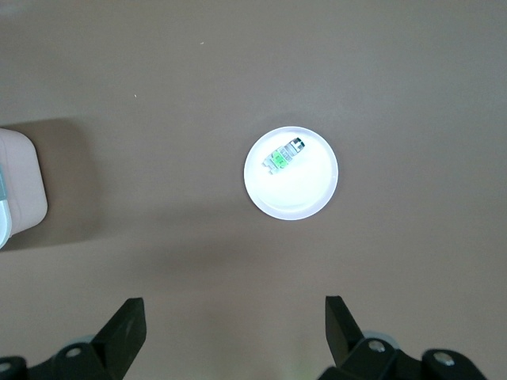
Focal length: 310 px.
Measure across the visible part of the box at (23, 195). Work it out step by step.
True size ~ 18.9 cm
Opposite edges: (23, 134), (23, 230)
Apparent size = 230 - 134 = 96 px
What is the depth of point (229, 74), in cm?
59.6
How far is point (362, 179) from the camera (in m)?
0.616
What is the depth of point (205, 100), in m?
0.603
